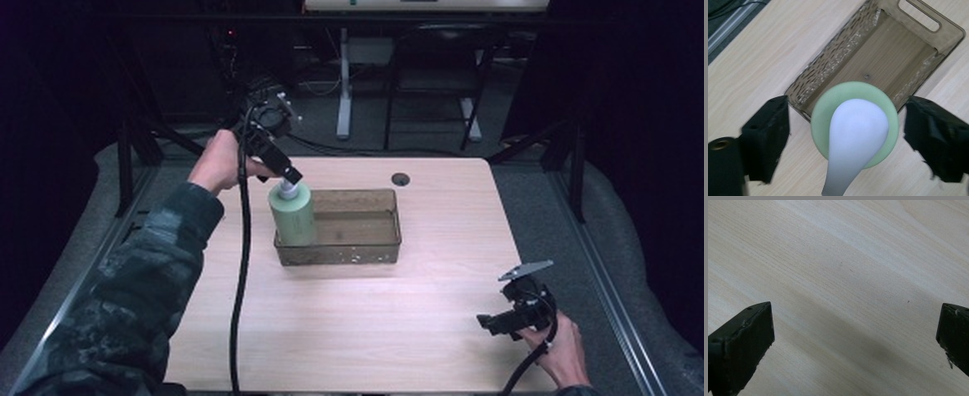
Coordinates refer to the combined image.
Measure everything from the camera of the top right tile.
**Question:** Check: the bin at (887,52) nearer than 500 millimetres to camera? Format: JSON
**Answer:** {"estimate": true}

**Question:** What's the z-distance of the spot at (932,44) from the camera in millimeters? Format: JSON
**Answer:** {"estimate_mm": 343}

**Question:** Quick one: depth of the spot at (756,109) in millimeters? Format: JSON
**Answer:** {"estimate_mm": 352}

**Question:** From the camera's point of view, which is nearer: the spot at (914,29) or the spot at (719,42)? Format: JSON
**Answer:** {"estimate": "spot at (914,29)"}

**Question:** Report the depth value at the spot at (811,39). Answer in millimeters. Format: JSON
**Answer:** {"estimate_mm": 363}

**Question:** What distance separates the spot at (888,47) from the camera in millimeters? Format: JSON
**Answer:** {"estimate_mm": 352}

